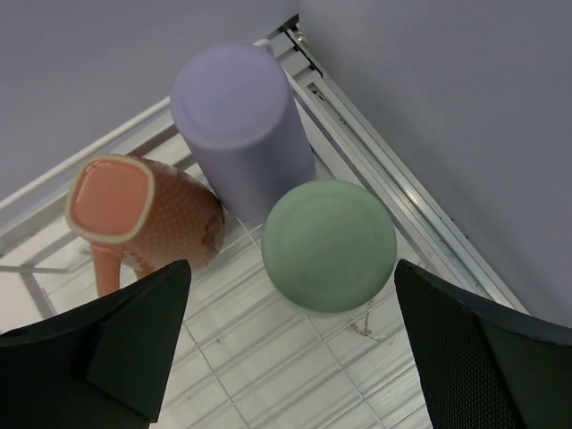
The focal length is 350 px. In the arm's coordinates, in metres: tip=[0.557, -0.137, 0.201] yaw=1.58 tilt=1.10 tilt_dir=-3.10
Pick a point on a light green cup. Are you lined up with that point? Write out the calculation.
Light green cup: at (328, 237)
Where the gripper would land if lowered vertically: (291, 264)
Gap right in the picture ≈ 0.017 m
Gap up in the picture ≈ 0.012 m
Picture right, in the arm's axes = (cos(yaw), sin(yaw)) = (cos(1.58), sin(1.58)) = (-0.009, 1.000)
Picture up, in the arm's axes = (-sin(yaw), cos(yaw)) = (-1.000, -0.009)
Move = gap right × picture right + gap up × picture up = 0.017 × (-0.009, 1.000) + 0.012 × (-1.000, -0.009) = (-0.012, 0.017) m
Target = tip + move = (0.557, -0.137) + (-0.012, 0.017) = (0.545, -0.120) m
Distance to move = √((-0.012)² + 0.017²) = 0.021 m
Lined up (within 0.02 m)? 0.021 ≥ 0.02, so no
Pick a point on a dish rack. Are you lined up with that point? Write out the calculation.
Dish rack: at (256, 365)
Where the gripper would land if lowered vertically: (291, 264)
Gap right in the picture ≈ -0.046 m
Gap up in the picture ≈ -0.074 m
Picture right, in the arm's axes = (cos(yaw), sin(yaw)) = (cos(1.58), sin(1.58)) = (-0.009, 1.000)
Picture up, in the arm's axes = (-sin(yaw), cos(yaw)) = (-1.000, -0.009)
Move = gap right × picture right + gap up × picture up = -0.046 × (-0.009, 1.000) + (-0.074) × (-1.000, -0.009) = (0.074, -0.045) m
Target = tip + move = (0.557, -0.137) + (0.074, -0.045) = (0.631, -0.182) m
Distance to move = √(0.074² + (-0.045)²) = 0.087 m
Lined up (within 0.02 m)? 0.087 ≥ 0.02, so no
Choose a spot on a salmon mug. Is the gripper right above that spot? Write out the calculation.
Salmon mug: at (146, 216)
Where the gripper would land if lowered vertically: (291, 264)
Gap right in the picture ≈ -0.082 m
Gap up in the picture ≈ 0.029 m
Picture right, in the arm's axes = (cos(yaw), sin(yaw)) = (cos(1.58), sin(1.58)) = (-0.009, 1.000)
Picture up, in the arm's axes = (-sin(yaw), cos(yaw)) = (-1.000, -0.009)
Move = gap right × picture right + gap up × picture up = -0.082 × (-0.009, 1.000) + 0.029 × (-1.000, -0.009) = (-0.028, -0.082) m
Target = tip + move = (0.557, -0.137) + (-0.028, -0.082) = (0.529, -0.219) m
Distance to move = √((-0.028)² + (-0.082)²) = 0.087 m
Lined up (within 0.02 m)? 0.087 ≥ 0.02, so no
